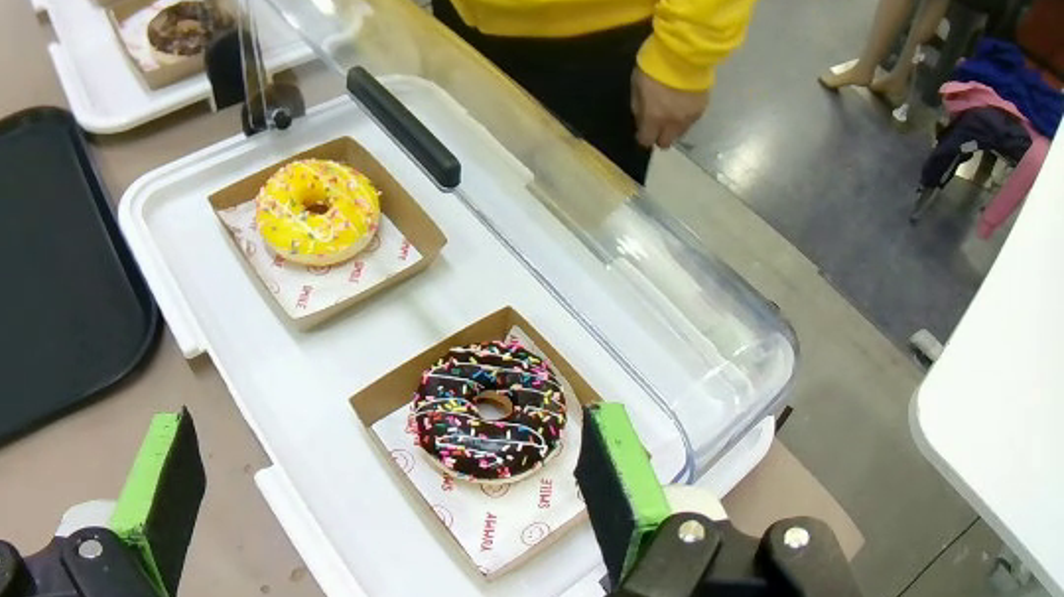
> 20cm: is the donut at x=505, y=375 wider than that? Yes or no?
no
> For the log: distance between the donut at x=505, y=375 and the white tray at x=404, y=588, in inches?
roughly 5.7in
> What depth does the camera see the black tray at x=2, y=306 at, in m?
It's 0.488m away.
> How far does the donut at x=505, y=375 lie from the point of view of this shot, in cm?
Its depth is about 43.0cm.
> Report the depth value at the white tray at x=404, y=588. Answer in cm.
The white tray at x=404, y=588 sits about 36.8cm away.
